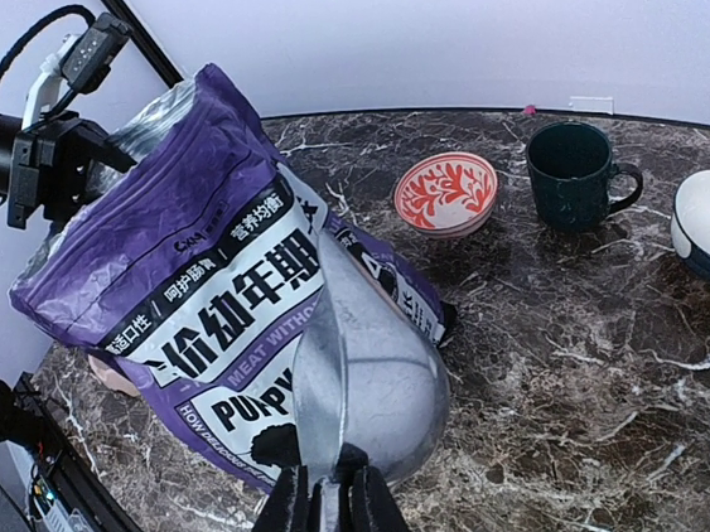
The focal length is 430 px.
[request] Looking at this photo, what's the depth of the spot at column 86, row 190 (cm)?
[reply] 25.6 cm
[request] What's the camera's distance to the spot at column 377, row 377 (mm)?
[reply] 99 mm
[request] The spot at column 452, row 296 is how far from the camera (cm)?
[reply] 43.9 cm
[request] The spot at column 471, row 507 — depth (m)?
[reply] 0.309 m
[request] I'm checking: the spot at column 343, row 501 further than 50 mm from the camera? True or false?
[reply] True
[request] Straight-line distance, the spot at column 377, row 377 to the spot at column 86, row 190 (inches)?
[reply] 10.2 in
